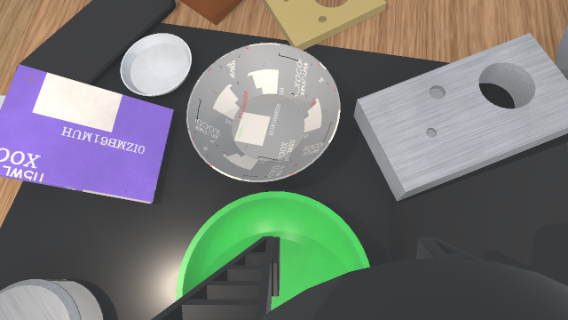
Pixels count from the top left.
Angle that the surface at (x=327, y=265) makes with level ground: 36°
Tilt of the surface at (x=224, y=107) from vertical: 41°
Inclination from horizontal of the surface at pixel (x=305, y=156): 52°
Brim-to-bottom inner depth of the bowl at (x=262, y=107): 3.4cm
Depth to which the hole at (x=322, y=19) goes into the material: 0.5cm
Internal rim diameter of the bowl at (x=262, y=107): 11.8cm
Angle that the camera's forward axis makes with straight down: 20°
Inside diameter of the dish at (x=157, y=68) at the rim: 6.6cm
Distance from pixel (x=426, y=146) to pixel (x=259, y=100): 14.5cm
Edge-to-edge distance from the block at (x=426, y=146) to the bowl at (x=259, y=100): 1.6cm
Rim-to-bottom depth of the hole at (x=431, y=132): 0.3cm
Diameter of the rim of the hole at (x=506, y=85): 4.0cm
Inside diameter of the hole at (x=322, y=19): 0.8cm
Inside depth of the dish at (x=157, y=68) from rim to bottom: 0.8cm
